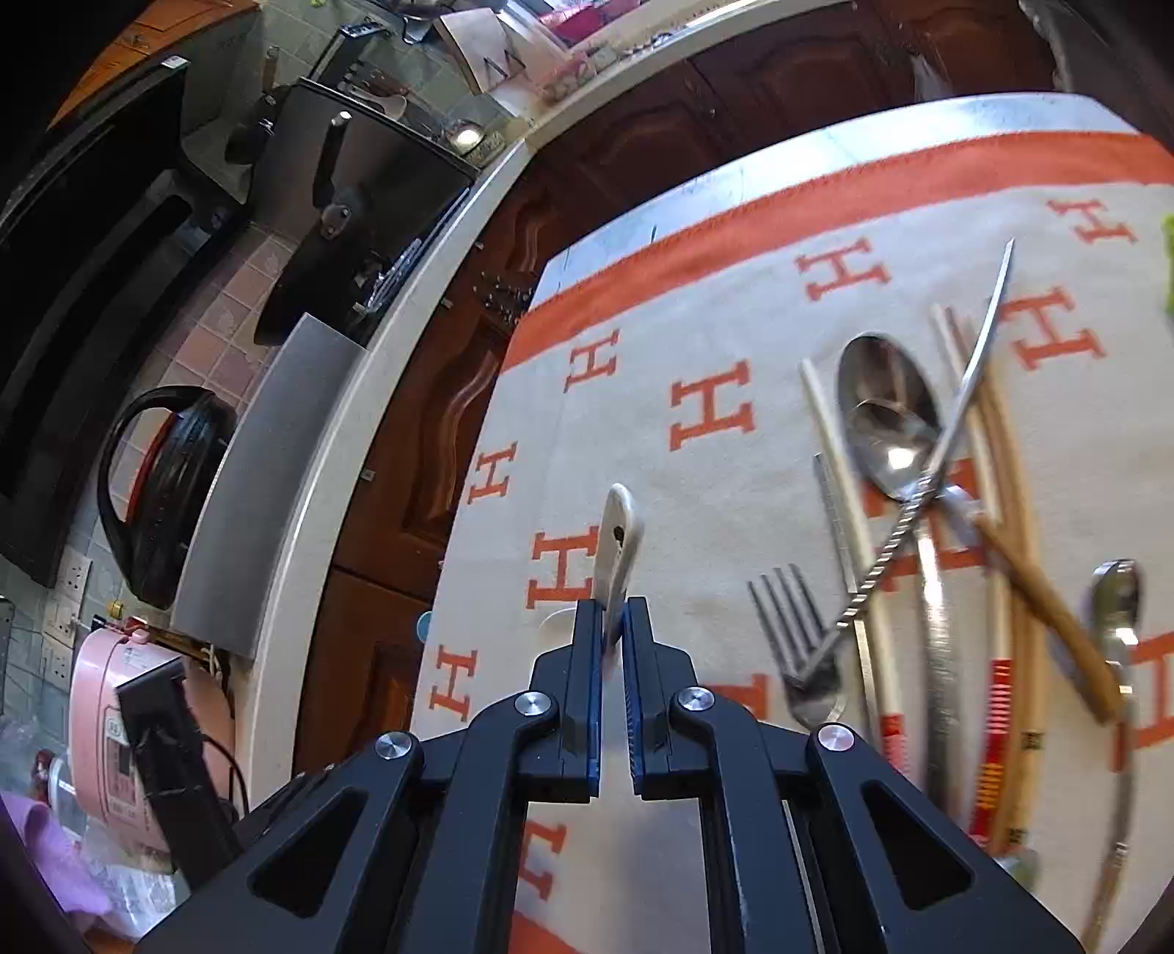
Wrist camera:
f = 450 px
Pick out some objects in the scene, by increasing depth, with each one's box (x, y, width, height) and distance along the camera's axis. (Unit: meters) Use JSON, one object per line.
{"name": "wooden chopstick", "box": [800, 359, 109, 416], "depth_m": 0.106}
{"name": "metal spoon", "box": [852, 397, 270, 326], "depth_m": 0.141}
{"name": "metal fork", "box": [747, 564, 99, 166], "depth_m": 0.145}
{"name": "metal spoon", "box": [837, 335, 126, 485], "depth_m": 0.153}

